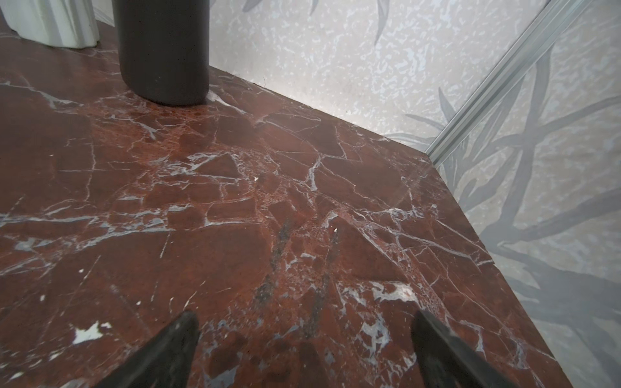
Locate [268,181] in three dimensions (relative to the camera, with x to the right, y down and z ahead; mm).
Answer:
(-39, -15, 250)

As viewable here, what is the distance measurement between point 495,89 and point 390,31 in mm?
227

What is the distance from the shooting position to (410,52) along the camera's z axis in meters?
0.41

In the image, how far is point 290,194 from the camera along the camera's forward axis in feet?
0.82

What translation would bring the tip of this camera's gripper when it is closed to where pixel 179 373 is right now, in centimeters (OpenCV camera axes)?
(-4.5, 1.2, -1.3)

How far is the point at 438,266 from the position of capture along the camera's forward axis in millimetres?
258

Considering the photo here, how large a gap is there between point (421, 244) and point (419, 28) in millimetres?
357

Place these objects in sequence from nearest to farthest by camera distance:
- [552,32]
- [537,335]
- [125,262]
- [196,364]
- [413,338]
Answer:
1. [413,338]
2. [196,364]
3. [125,262]
4. [537,335]
5. [552,32]

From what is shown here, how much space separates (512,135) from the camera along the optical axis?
38.4 centimetres

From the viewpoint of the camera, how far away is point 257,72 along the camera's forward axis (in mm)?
439

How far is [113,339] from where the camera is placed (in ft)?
0.40

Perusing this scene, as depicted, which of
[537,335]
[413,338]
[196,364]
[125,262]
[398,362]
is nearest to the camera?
[413,338]

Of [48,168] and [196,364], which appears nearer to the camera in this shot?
[196,364]

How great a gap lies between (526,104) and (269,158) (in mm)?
449

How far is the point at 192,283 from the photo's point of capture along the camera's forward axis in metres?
0.15

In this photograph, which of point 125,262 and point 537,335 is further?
point 537,335

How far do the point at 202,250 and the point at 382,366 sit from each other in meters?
0.16

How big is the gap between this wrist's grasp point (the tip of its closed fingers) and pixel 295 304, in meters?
0.08

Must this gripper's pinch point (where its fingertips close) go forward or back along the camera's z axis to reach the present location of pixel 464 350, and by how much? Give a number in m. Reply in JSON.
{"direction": "back", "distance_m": 0.026}

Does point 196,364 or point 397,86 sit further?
point 397,86

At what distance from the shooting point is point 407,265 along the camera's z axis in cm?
24.0

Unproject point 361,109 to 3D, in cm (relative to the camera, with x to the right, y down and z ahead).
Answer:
(13.0, -17.6, 47.7)

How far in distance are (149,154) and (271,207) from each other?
12.9 cm

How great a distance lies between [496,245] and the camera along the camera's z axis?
360 mm

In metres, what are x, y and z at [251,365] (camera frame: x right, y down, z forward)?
(-0.032, 0.099, 0.135)

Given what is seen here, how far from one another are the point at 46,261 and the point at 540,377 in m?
0.41

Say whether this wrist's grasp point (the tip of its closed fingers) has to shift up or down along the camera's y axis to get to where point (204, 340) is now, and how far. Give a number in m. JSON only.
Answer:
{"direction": "down", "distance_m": 0.034}
